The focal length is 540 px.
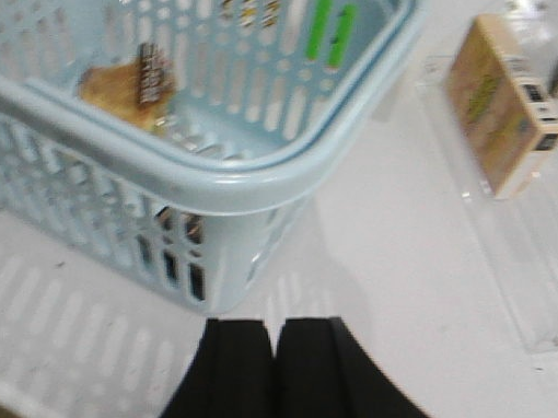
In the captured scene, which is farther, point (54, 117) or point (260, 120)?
point (260, 120)

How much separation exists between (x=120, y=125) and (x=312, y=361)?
167mm

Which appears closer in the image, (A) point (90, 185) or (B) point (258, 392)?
(B) point (258, 392)

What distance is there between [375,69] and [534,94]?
226 millimetres

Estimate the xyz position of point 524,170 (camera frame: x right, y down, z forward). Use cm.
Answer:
(20.2, -3.2, 45.2)

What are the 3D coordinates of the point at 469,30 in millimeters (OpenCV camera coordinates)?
(179, -168, 517)

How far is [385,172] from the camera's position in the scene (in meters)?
0.50

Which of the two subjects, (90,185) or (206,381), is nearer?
(206,381)

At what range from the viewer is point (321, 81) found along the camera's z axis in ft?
1.35

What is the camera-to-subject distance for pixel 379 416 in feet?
0.26

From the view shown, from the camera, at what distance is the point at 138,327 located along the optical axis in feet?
1.23

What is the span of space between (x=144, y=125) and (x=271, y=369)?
1.160 feet

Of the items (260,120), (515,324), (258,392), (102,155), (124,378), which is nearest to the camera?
(258,392)

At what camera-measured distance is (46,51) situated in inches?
18.16

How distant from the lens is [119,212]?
1.018ft

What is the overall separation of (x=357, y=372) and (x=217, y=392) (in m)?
0.02

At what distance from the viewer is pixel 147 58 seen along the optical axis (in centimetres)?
43.7

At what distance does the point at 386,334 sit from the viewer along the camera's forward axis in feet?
1.30

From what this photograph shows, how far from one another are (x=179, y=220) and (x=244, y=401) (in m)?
0.20

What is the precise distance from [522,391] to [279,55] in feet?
0.98

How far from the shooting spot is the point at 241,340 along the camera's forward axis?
0.10 m

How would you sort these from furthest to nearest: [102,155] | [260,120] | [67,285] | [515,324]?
[260,120] → [515,324] → [67,285] → [102,155]

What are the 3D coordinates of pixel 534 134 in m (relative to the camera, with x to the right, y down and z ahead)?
(0.197, -0.058, 0.424)
